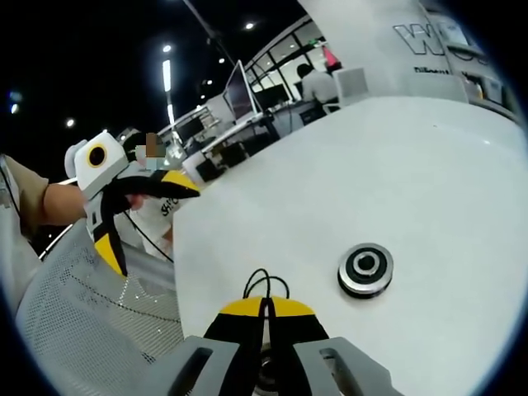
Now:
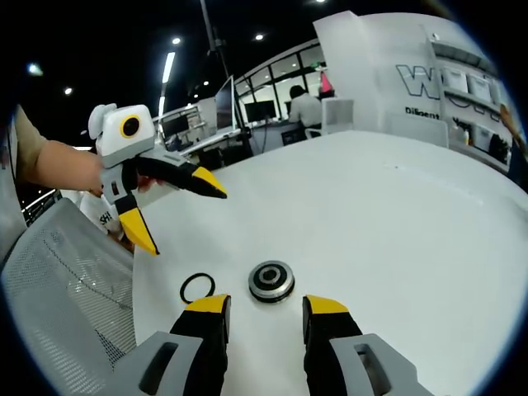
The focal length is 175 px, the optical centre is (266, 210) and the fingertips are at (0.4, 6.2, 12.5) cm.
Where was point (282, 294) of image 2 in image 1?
[381, 288]
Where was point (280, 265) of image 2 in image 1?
[377, 249]
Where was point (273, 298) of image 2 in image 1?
[370, 293]
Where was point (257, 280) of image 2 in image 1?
[351, 269]
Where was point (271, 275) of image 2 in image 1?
[369, 264]
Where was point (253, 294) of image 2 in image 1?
[344, 287]
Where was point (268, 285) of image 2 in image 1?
[365, 276]
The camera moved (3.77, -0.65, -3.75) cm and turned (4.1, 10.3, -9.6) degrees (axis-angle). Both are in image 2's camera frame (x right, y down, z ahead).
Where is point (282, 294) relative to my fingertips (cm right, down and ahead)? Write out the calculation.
Same point in image 1: (381, 288)
Lens distortion: too large to triangulate
Estimated depth ≈ 13.8 cm
Right of the camera ≈ 1.4 cm
Down from the camera ≈ 7.3 cm
Offset = (right, down, depth) - fingertips = (1.4, 7.3, 13.8) - (0.4, 6.2, 12.5) = (1.0, 1.1, 1.3) cm
Would closing now pinch that exact spot? maybe
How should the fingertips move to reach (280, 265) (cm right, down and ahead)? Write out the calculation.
Same point in image 1: (377, 249)
Lens distortion: too large to triangulate
Estimated depth ≈ 16.1 cm
Right of the camera = (x - centre x) · depth / focal length = (280 - 266) · 16.1 / 175 = 1.3 cm
Down from the camera = (y - centre y) · depth / focal length = (265 - 210) · 16.1 / 175 = 5.1 cm
Offset = (right, down, depth) - fingertips = (1.3, 5.1, 16.1) - (0.4, 6.2, 12.5) = (0.9, -1.1, 3.6) cm
Would closing now pinch that exact spot? no
